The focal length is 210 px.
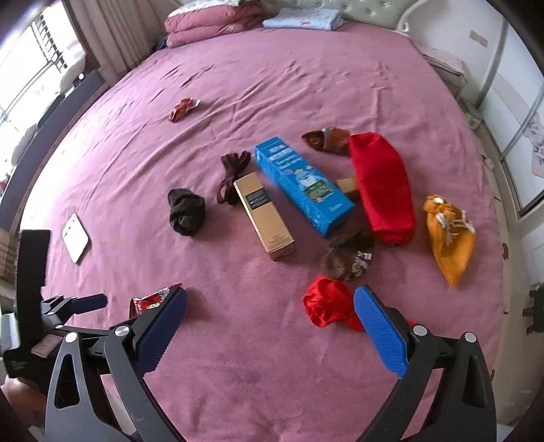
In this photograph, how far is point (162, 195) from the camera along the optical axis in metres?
0.35

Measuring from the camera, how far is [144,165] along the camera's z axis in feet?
1.28

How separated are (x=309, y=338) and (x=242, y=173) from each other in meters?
0.28

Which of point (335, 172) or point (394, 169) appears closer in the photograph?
point (394, 169)

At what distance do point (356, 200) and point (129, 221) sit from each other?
0.41 m

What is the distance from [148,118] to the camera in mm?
489

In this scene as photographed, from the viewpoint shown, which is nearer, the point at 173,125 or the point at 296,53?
the point at 173,125

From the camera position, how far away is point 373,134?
0.987 feet

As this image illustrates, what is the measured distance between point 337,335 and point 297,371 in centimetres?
6.7

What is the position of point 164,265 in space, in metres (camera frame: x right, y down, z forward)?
(-0.166, 0.058, 0.292)

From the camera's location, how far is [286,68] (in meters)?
0.51

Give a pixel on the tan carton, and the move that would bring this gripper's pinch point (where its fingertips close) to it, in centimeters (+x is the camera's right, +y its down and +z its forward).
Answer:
(264, 216), offset (-1.0, -5.1, 13.7)

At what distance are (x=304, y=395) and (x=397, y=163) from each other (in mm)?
360

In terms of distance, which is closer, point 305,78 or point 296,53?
point 305,78

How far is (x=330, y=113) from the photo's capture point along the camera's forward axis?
39.2 centimetres

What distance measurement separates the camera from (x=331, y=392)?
0.19 metres

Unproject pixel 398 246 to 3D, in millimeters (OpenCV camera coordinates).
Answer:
(187, 27, 264)

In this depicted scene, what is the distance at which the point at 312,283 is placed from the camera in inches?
9.19
